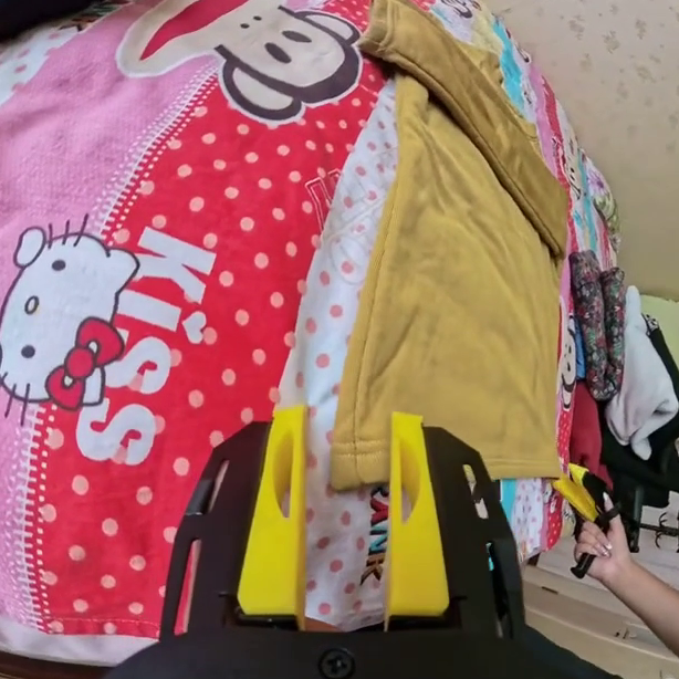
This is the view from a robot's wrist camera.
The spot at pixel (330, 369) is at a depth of 23 centimetres.
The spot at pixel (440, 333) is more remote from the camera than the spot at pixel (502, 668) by 27 centimetres.
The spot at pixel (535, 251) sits 52 centimetres from the camera.
